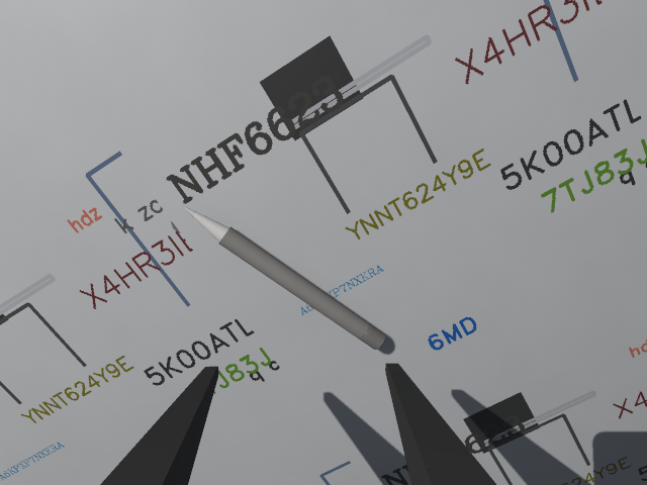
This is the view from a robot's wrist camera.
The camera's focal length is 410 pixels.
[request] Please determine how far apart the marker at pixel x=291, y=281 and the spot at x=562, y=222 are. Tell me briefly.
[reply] That's roughly 0.152 m.
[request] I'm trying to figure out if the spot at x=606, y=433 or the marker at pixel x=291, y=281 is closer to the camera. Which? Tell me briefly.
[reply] The marker at pixel x=291, y=281 is the nearer one.
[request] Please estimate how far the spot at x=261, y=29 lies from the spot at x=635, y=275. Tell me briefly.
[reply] That's roughly 0.244 m.
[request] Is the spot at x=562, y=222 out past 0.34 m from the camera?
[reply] No
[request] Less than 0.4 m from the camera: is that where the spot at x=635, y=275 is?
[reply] Yes
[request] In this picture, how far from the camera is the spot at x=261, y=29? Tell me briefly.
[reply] Estimated at 0.192 m.
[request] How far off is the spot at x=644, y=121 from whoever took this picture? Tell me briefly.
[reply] Roughly 0.207 m from the viewpoint.
